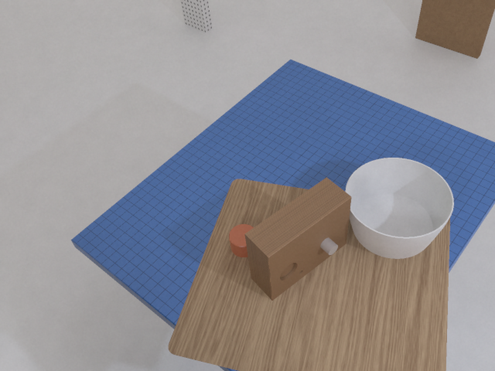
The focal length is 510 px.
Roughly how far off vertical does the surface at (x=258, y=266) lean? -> ~0 deg
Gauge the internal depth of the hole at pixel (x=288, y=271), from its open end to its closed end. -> ~0.8 centimeters
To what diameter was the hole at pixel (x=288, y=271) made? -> ~3.9 centimeters
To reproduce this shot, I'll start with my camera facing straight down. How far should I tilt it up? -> ~41 deg
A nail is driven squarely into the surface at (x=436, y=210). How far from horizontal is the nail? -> ~13 deg
